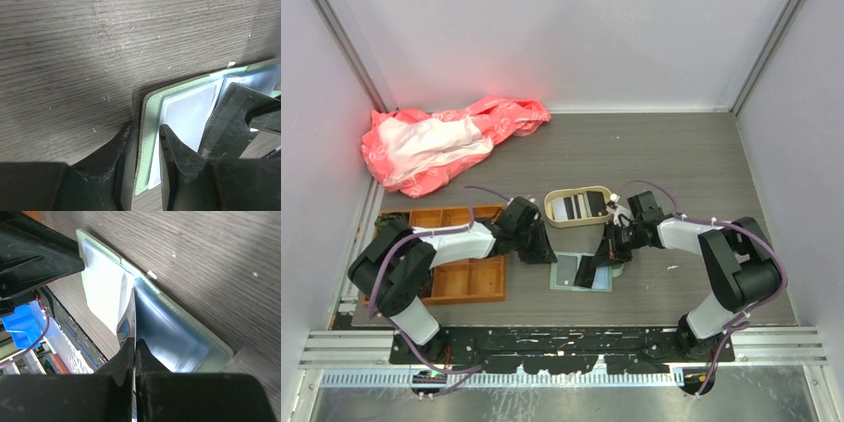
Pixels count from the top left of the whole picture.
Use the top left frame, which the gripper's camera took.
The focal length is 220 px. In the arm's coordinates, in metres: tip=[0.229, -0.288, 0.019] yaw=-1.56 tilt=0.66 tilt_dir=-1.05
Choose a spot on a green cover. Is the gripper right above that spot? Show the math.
Green cover: at (150, 119)
Where the gripper would land: (143, 123)
Offset right in the image ≈ 0.007 m
Offset up in the image ≈ 0.001 m
Image right, in the arm's axes = (cos(yaw), sin(yaw)) = (cos(-1.56), sin(-1.56)) = (0.011, -1.000)
Image up, in the arm's axes = (-sin(yaw), cos(yaw)) = (1.000, 0.011)
Move = offset right * image right + offset up * image up = 0.007 * (0.011, -1.000) + 0.001 * (1.000, 0.011) = (0.001, -0.007) m
Goal = tip + move = (0.229, -0.288) + (0.001, -0.007) = (0.230, -0.295) m
Length of the move = sqrt(0.001^2 + (-0.007)^2) = 0.007 m
Lined up (within 0.02 m)? 0.007 < 0.02, so yes
